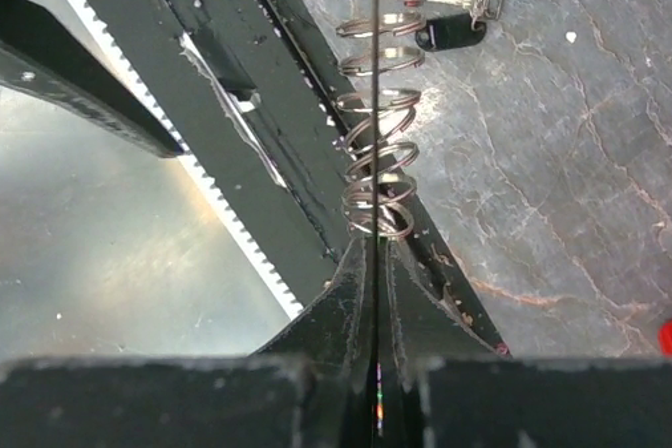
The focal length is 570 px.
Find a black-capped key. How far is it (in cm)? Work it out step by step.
Position in the image: (446, 32)
Endpoints: (415, 38), (485, 26)
Size in pixels = √((485 − 415)² + (38 − 26)²) = 71 px
Real size ≈ 4.9 cm
Distance from the camera = focal length × real size / size in pixels = 570 × 4.9 / 71 = 39.3 cm
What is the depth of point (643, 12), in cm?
37.7
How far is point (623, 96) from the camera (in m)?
0.398
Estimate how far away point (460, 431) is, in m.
0.032
